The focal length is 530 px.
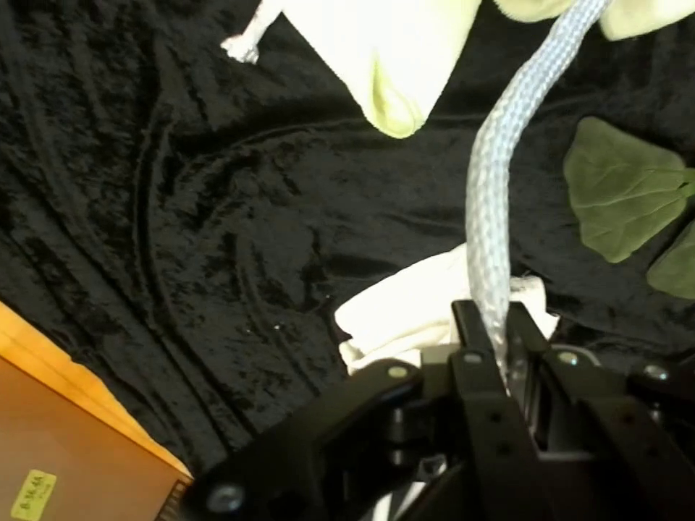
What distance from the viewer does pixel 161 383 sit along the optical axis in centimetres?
60.8

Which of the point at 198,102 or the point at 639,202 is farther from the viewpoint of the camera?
the point at 198,102

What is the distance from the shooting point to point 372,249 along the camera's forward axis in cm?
46.6

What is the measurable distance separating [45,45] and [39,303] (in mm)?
266

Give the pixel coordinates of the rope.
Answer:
(489,195)

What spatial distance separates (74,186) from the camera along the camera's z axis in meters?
0.50

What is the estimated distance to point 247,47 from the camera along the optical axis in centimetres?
39.7

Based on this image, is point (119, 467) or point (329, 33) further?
point (119, 467)

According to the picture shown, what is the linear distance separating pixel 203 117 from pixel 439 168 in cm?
19.4

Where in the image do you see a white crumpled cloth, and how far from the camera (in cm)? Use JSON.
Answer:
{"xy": [399, 310], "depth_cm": 47.2}

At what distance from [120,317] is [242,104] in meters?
0.27

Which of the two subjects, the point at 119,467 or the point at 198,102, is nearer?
the point at 198,102

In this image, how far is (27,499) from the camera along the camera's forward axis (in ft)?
1.85

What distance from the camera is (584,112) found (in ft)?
1.22

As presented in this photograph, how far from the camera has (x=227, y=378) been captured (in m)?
0.58

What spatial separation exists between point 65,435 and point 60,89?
1.267 ft

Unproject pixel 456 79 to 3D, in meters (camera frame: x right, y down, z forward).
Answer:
(0.080, -0.131, 0.382)

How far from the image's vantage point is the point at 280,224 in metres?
0.47

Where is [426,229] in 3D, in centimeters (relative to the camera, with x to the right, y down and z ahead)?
(6.7, -2.7, 44.5)
